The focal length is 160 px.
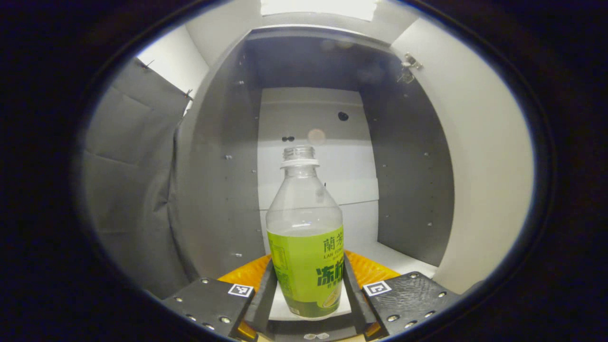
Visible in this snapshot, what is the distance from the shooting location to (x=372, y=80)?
0.391 m

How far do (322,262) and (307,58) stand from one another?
49.6 centimetres

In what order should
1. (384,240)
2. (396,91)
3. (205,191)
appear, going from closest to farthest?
(205,191) → (396,91) → (384,240)

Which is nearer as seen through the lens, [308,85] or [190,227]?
[190,227]

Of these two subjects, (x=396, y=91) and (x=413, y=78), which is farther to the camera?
(x=396, y=91)

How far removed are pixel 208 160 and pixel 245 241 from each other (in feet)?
0.644

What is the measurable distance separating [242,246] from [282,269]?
19.2 centimetres

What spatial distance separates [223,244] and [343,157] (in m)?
0.414

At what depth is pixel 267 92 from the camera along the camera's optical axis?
47.1 cm

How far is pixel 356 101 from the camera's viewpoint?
0.510 metres

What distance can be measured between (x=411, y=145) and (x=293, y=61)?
0.411 meters

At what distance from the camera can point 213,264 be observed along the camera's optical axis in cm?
12.8

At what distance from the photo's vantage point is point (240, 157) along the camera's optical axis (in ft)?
0.927

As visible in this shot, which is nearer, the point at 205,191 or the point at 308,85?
the point at 205,191

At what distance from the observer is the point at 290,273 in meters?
0.088

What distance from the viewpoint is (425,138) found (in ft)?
0.782

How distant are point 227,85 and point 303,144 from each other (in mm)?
298

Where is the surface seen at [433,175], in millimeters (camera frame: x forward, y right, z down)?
(227, 262, 7)

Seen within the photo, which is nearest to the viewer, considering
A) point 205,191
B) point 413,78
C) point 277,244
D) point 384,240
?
point 277,244

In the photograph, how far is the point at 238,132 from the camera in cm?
27.2

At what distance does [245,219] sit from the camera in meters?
0.287

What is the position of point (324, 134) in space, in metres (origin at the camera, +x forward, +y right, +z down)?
(0.468, 0.063, -0.138)

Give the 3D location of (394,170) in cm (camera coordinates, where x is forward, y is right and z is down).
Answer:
(36.6, 24.8, -0.7)
